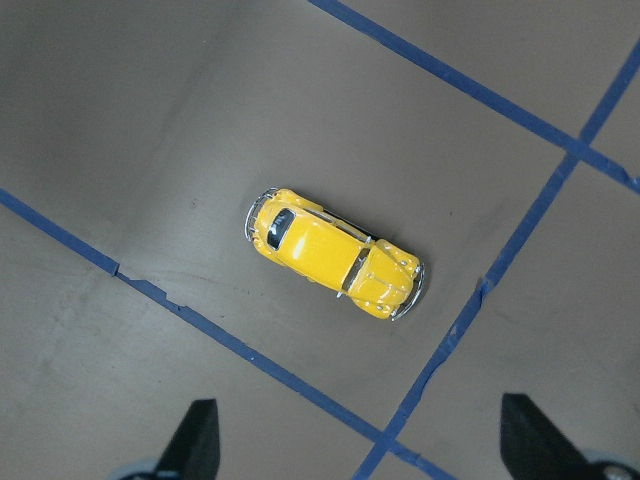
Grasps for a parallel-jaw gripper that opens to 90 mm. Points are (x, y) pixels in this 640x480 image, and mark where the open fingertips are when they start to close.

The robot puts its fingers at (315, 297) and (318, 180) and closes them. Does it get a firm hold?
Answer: Yes

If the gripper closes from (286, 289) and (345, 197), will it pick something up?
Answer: Yes

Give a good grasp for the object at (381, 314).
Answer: [[314, 289], [356, 209]]

